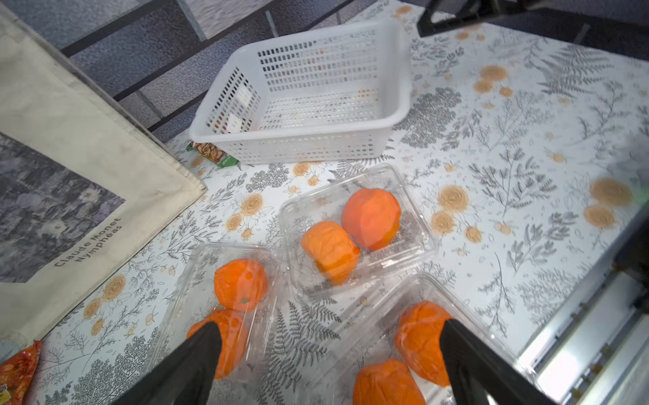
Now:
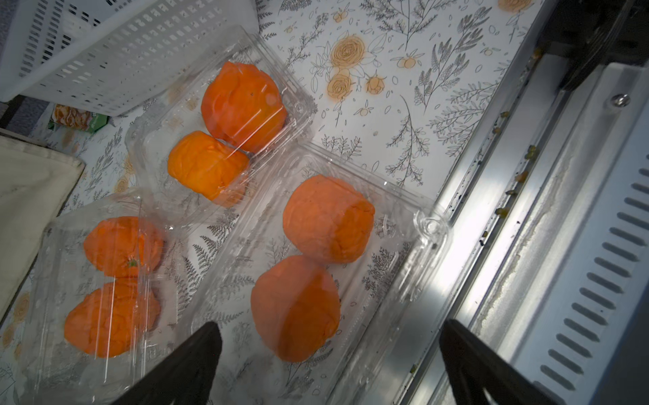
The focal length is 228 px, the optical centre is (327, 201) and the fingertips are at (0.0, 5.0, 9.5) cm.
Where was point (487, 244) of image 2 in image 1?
out of view
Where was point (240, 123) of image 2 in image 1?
[377, 236]
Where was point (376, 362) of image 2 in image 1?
out of view
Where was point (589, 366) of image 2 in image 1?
out of view
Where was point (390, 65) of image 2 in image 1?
[488, 224]
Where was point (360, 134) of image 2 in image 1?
[455, 270]
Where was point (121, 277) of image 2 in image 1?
[236, 310]
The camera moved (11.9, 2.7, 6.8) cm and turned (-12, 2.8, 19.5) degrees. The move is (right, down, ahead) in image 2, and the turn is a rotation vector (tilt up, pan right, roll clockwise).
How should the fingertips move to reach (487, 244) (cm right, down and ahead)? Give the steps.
Match in image 1: out of view, so can't triangulate
Depth by eye ≈ 17.5 cm
Right of the camera ≈ 12.3 cm
Down from the camera ≈ 3.1 cm
From the fingertips = (right, down, depth) - fingertips = (12.3, 3.1, 17.5) - (0.0, 5.0, 9.5) = (12.3, -1.9, 8.0) cm
Is that point where the fingertips would close? no
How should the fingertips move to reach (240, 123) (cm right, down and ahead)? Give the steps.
Match in image 1: (377, 236)
Lens distortion: small
With the camera's turn undone = (377, 236) rotated by (12, -2.8, -19.5) degrees = (366, 172)
Parallax in x = 366 - 240 = 126 px
Pixels from centre = 366 - 327 = 39 px
Depth = (focal length * move right - pixels from centre * move ahead) / parallax = (228 * 11.9 - 39 * 6.8) / 126 = (2713.2 - 265.2) / 126 = 2448 / 126 = 19.4 cm
Right of the camera ≈ -7.5 cm
Down from the camera ≈ -6.2 cm
From the fingertips = (right, down, depth) - fingertips = (-7.5, -6.2, 19.4) - (0.0, 5.0, 9.5) = (-7.5, -11.2, 9.9) cm
Is that point where the fingertips would close? no
